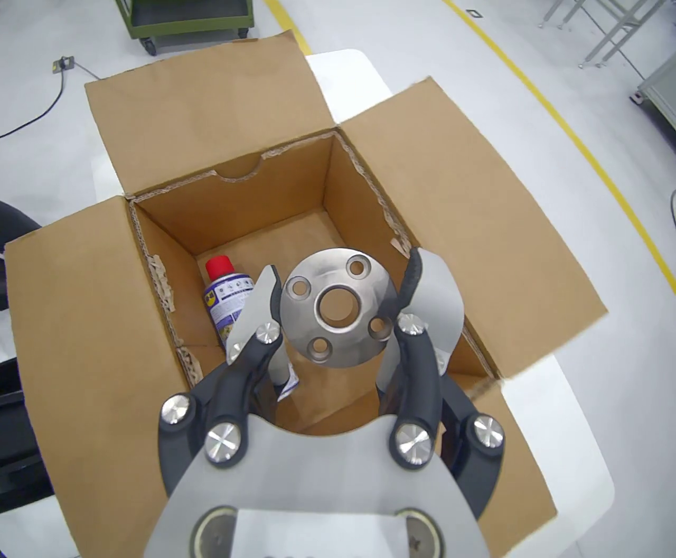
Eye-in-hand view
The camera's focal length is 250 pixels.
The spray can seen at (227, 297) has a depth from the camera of 29.6 centimetres.
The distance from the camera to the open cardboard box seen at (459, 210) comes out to 24.0 centimetres.
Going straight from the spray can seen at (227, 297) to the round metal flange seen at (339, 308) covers 14.7 centimetres.
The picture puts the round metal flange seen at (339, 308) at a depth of 35.7 centimetres.
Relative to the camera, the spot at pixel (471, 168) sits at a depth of 24.7 centimetres.
